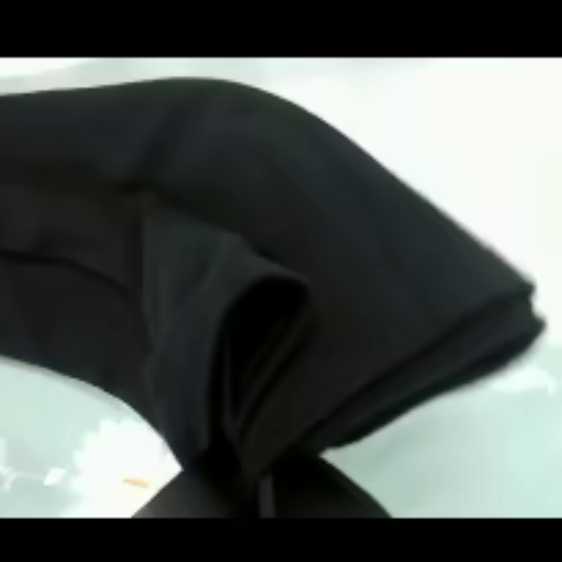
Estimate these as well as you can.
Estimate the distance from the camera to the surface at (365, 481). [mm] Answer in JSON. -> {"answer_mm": 346}
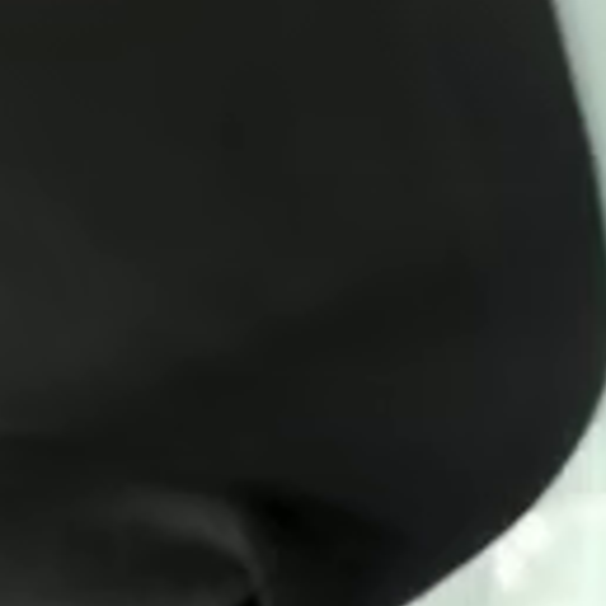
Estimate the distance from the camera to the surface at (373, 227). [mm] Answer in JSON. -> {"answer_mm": 179}
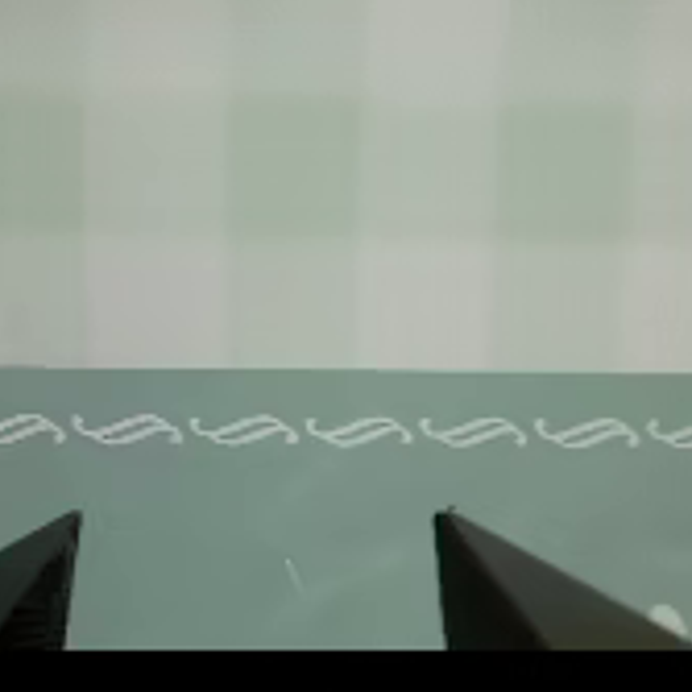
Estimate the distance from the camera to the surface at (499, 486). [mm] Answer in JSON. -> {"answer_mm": 320}
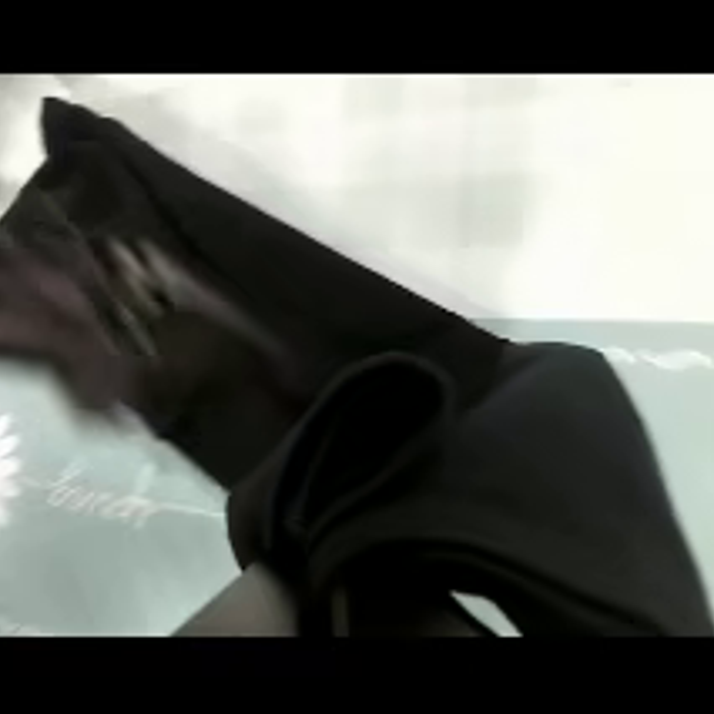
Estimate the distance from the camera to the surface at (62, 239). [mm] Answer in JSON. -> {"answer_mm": 565}
